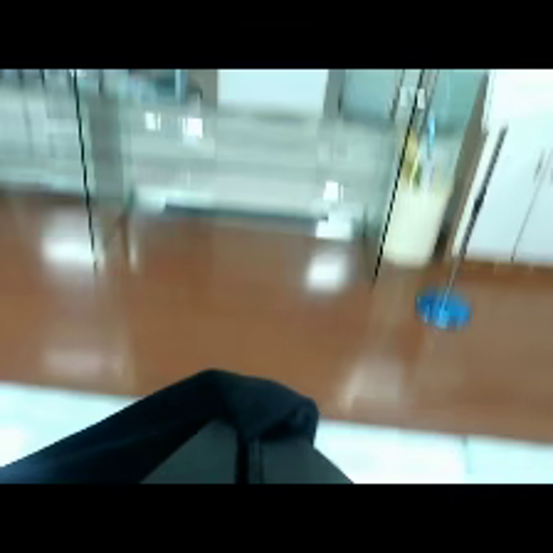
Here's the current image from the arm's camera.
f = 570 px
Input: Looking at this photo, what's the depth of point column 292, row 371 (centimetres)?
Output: approximately 103.5 cm
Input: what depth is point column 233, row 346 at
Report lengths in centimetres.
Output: approximately 108.1 cm
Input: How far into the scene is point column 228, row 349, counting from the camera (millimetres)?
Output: approximately 1072 mm
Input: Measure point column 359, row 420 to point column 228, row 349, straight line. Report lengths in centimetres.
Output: approximately 27.7 cm
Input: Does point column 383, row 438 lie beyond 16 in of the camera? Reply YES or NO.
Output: YES
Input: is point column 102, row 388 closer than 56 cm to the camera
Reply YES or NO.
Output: NO
